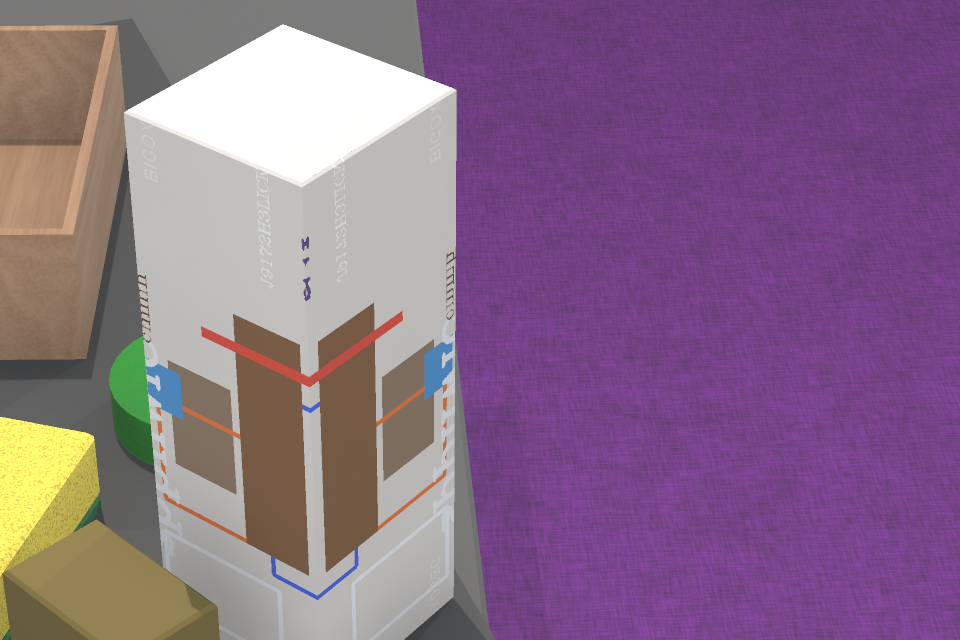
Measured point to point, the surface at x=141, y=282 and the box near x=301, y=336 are 0.2 ft apart.
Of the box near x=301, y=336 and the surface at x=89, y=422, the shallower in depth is the box near x=301, y=336.
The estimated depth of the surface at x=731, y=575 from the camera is 7.2 ft.
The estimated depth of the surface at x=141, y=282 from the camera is 2.3 ft.
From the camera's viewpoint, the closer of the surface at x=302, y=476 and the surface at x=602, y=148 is the surface at x=302, y=476.
